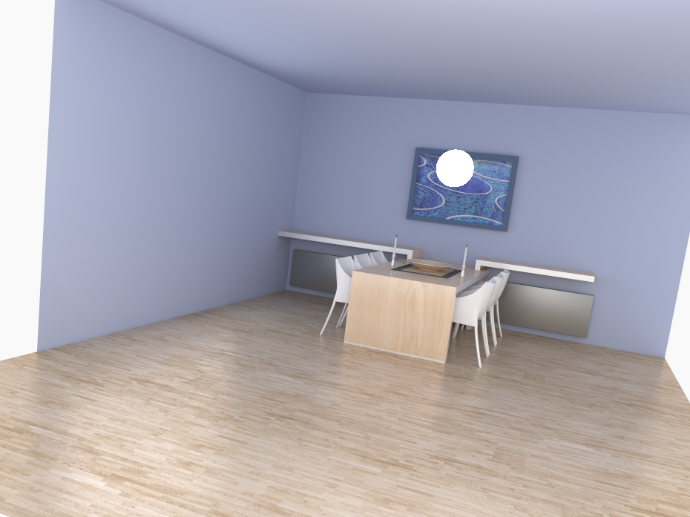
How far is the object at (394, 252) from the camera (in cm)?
717.1
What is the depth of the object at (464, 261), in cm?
689.3
